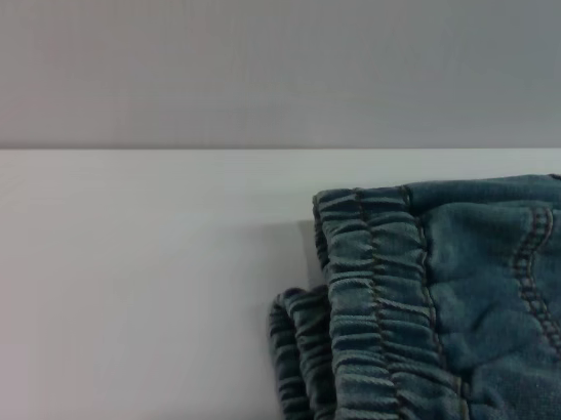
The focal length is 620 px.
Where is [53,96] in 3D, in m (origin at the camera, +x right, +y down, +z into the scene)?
(-0.113, -0.057, 0.314)

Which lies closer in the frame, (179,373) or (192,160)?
(179,373)

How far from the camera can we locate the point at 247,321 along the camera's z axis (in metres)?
0.277

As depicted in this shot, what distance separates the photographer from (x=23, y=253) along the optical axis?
0.288 metres

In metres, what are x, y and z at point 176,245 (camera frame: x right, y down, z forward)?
(-0.050, 0.017, 0.300)

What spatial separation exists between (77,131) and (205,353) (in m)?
0.143

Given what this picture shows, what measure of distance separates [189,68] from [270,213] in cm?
8.3

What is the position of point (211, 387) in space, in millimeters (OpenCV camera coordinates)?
(-28, 72, 254)

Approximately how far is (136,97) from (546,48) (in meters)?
0.214

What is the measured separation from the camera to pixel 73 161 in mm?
334

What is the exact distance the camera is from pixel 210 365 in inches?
10.25

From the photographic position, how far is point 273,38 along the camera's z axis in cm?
30.2

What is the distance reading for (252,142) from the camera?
0.349m

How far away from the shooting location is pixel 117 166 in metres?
0.333

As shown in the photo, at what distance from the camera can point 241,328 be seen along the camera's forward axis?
0.274m

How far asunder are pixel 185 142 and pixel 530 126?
0.200 metres

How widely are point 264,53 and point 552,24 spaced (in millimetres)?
147

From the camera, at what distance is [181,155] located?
1.132 ft

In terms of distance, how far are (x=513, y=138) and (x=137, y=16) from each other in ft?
0.738
